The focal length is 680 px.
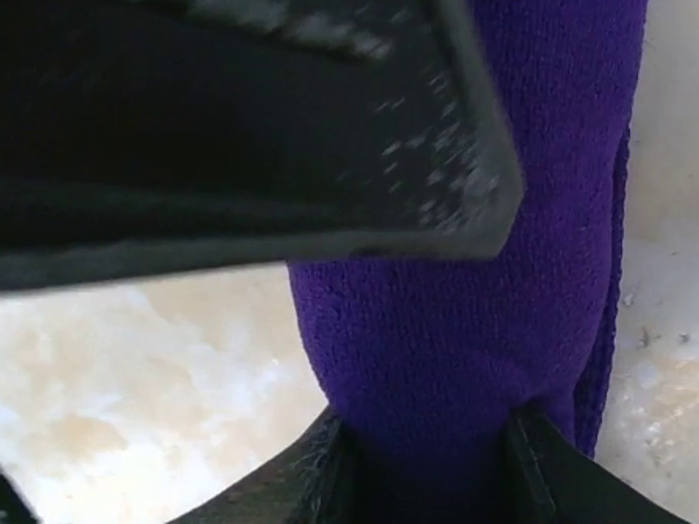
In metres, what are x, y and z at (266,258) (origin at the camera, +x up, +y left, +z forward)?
(0.000, 0.008, 0.074)

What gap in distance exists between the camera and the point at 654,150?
0.148 metres

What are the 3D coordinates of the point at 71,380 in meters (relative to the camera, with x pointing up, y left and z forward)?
(-0.034, 0.077, 0.202)

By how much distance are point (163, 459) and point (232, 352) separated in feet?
0.127

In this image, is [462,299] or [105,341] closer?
[462,299]

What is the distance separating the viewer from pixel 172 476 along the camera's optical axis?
19.6cm

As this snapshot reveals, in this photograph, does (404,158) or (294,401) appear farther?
(294,401)

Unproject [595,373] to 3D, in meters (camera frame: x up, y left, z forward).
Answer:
(-0.026, -0.058, 0.151)

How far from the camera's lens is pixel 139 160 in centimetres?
6.6

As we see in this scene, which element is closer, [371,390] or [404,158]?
[404,158]

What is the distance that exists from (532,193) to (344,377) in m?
0.045

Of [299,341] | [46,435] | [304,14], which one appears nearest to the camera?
[304,14]

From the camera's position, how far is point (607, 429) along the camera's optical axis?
0.517 ft

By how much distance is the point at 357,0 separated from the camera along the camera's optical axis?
68 mm

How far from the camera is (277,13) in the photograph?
0.064m

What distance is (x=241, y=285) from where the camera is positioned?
0.600ft

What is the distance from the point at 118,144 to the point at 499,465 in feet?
0.290

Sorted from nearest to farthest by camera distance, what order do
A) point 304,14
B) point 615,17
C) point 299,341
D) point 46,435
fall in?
1. point 304,14
2. point 615,17
3. point 299,341
4. point 46,435

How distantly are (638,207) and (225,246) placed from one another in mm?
114

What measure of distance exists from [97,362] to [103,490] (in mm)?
38

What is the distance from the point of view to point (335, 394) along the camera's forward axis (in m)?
0.123

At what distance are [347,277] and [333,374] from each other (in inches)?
0.77

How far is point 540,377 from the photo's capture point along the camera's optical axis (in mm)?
120
